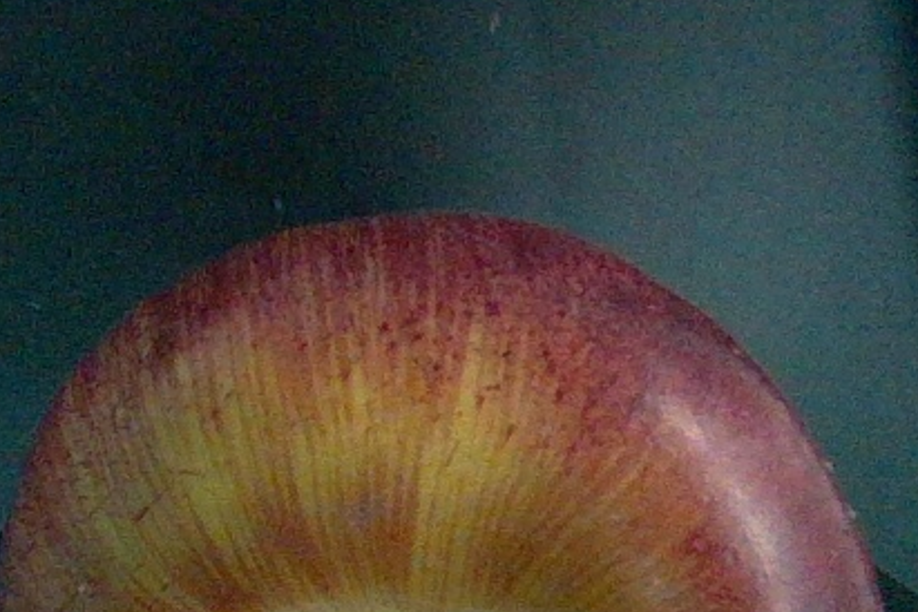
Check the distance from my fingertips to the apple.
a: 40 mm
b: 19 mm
a
